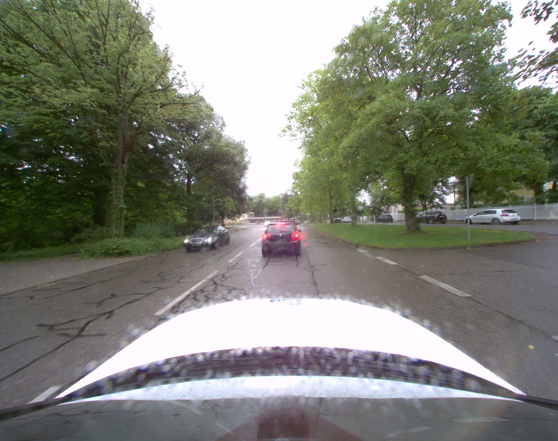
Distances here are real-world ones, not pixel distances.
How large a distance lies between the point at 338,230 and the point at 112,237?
20.1 metres

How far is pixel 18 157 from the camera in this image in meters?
10.9

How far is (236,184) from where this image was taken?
17.7 meters

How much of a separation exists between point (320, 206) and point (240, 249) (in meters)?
37.3

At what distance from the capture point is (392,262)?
7.21 metres

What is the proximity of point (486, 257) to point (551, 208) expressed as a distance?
21672 mm

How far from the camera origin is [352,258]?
8144 mm

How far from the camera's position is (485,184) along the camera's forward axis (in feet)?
37.5

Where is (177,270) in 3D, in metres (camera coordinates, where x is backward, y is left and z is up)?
(-6.79, 3.44, -1.64)

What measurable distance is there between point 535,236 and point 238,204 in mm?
46217

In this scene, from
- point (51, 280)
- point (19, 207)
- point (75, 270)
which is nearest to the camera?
point (51, 280)

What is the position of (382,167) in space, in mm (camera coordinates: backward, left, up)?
(-10044, -4773, 2466)

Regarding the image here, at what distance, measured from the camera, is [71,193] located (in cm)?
1188

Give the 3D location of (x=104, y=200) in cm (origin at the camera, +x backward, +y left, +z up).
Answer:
(-1322, 1131, 116)

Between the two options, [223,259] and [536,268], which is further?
[223,259]

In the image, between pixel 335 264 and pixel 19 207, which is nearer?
pixel 335 264

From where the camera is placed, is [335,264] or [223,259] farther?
[223,259]

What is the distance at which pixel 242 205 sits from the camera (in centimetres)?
4777

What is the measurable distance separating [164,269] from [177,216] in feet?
77.0

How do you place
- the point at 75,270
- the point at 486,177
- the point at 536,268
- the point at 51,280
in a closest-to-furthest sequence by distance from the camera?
1. the point at 536,268
2. the point at 51,280
3. the point at 75,270
4. the point at 486,177

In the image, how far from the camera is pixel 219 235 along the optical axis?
12622 mm

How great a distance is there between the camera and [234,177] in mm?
17362

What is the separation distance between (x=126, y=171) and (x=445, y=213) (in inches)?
1258
